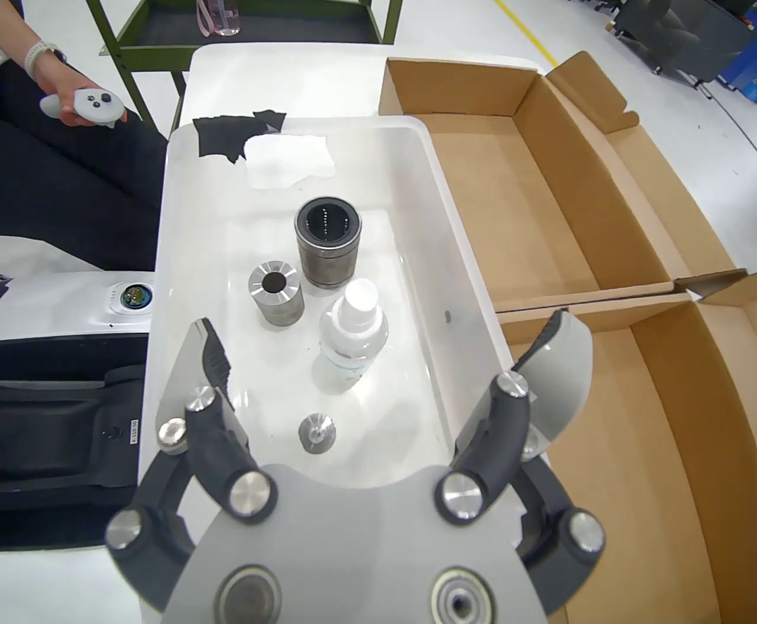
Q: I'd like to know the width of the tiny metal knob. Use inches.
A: 0.9
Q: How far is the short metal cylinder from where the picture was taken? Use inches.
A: 8.3
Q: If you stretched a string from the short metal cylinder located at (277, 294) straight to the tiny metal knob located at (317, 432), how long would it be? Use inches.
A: 3.9
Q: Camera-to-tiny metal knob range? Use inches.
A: 6.9
